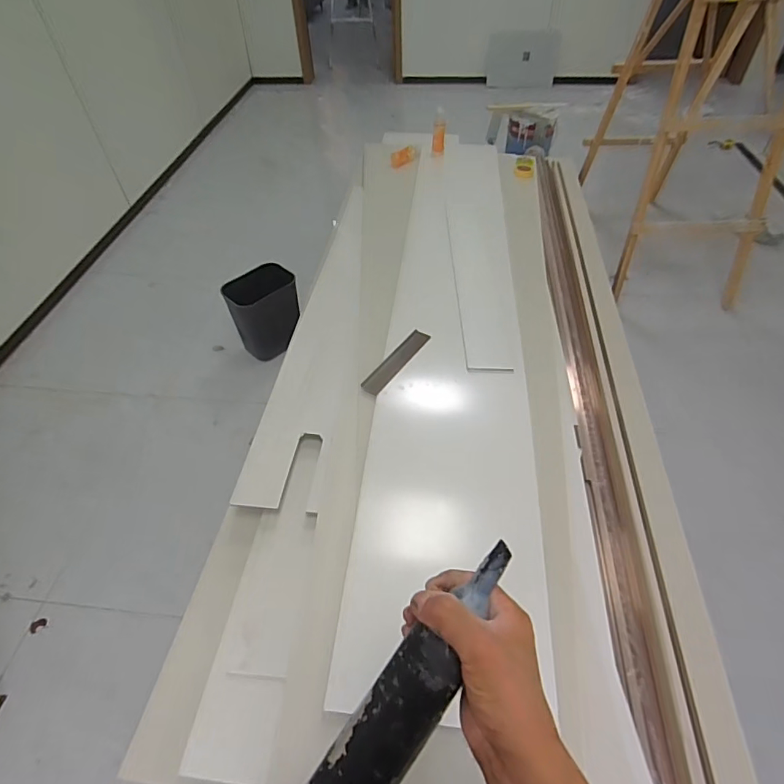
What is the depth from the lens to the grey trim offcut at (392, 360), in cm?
148.0
